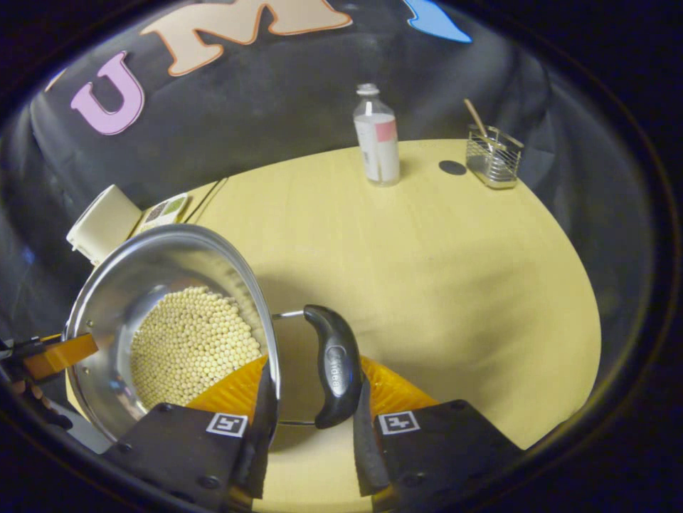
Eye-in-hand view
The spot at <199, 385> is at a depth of 14.9 cm.
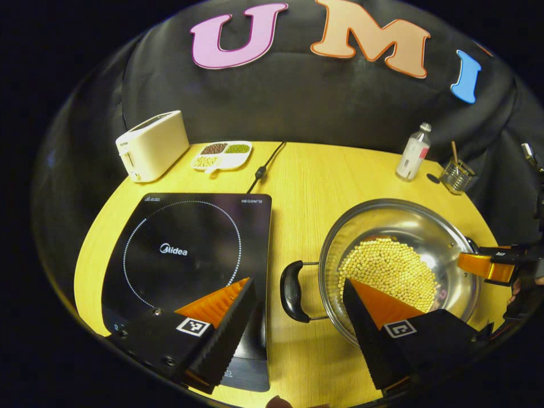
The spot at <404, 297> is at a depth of 17.3 cm.
